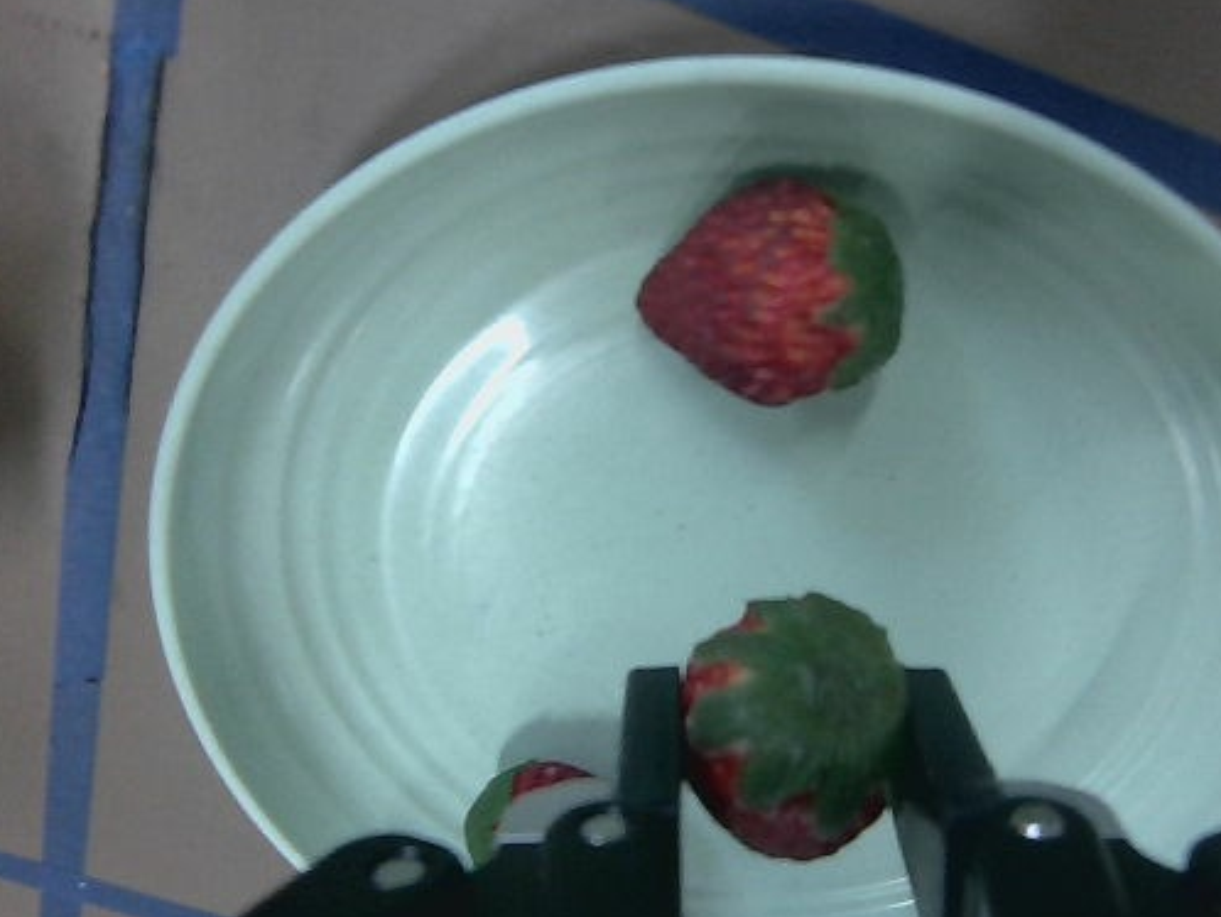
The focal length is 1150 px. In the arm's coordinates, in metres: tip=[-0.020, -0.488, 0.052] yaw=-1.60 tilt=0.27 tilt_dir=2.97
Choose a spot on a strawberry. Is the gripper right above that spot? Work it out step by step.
Strawberry: pixel (795, 726)
Going straight down, the gripper lands at: (791, 735)
Offset right in the picture ≈ -0.001 m
Offset up in the picture ≈ 0.020 m
Picture right, in the arm's axes = (cos(yaw), sin(yaw)) = (cos(-1.60), sin(-1.60)) = (-0.029, -1.000)
Picture up, in the arm's axes = (-sin(yaw), cos(yaw)) = (1.000, -0.029)
Move = offset right × picture right + offset up × picture up = -0.001 × (-0.029, -1.000) + 0.020 × (1.000, -0.029) = (0.020, 0.000) m
Goal = tip + move = (-0.020, -0.488) + (0.020, 0.000) = (0.000, -0.488) m
Distance to move = √(0.020² + 0.000²) = 0.02000 m
Lined up (within 0.02 m)? 0.02000 ≥ 0.02, so no
